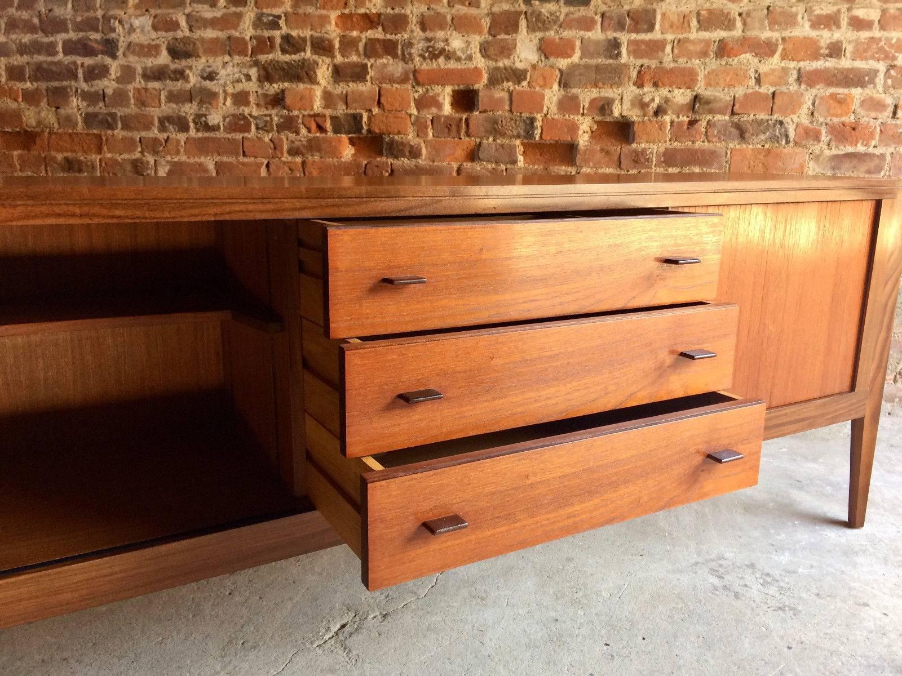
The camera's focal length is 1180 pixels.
Measured along its longest side, the middle open drawer at (x=512, y=375) is about 0.65 metres.
Measured along its longest side, the sideboard leg at (x=861, y=462) is about 0.27 metres.
Measured along its longest side, the brick at (x=748, y=130) is about 0.21 metres.
Measured along its longest side, the top open drawer at (x=502, y=268) is about 0.63 metres.
